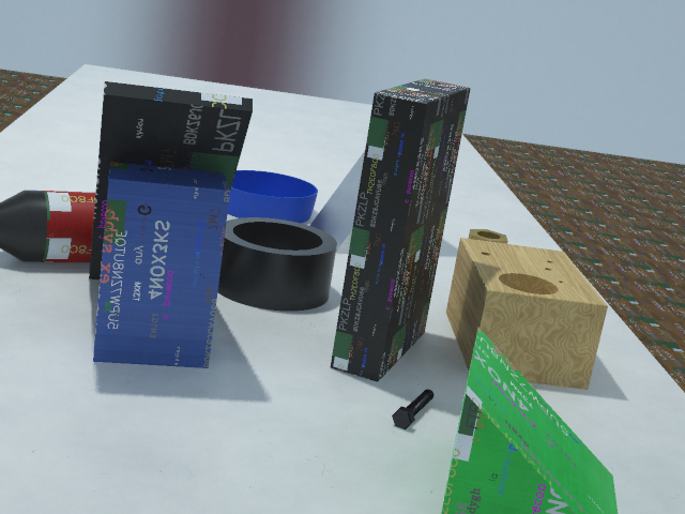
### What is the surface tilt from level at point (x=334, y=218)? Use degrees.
60

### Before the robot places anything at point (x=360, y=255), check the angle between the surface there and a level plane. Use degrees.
90

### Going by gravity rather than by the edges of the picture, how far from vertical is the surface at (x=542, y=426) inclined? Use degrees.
52

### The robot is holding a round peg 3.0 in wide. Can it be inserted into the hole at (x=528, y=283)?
No

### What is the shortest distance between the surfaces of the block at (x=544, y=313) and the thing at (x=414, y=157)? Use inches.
1.0

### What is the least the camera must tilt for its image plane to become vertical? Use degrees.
17

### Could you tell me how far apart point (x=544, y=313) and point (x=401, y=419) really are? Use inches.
6.2

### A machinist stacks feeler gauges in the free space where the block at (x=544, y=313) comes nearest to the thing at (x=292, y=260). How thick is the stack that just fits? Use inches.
4.0

